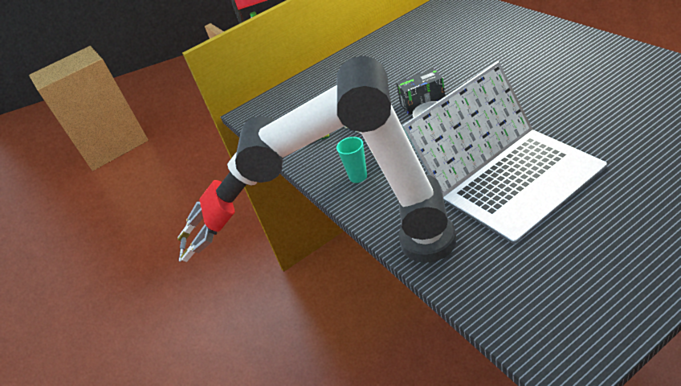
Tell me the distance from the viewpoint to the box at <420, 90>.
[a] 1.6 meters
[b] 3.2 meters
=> a
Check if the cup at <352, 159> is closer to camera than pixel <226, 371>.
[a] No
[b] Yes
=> b
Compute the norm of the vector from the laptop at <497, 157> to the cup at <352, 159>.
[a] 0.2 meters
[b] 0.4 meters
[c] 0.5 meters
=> b
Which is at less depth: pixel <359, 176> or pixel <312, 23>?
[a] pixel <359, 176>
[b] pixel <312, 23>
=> a
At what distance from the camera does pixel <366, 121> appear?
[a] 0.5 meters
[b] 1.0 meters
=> b
